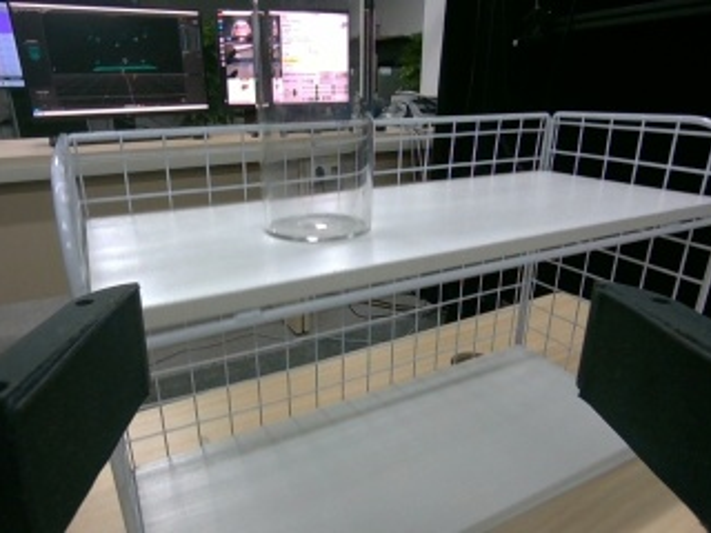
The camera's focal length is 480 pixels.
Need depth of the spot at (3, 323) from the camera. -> The depth is 130.8 centimeters.
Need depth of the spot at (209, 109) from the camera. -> The depth is 182.5 centimeters.
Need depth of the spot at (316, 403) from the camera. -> The depth is 43.4 centimeters.
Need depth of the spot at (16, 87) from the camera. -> The depth is 344.2 centimeters.
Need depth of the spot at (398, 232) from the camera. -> The depth is 25.9 centimeters.
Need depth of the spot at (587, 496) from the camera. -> The depth is 35.2 centimeters.
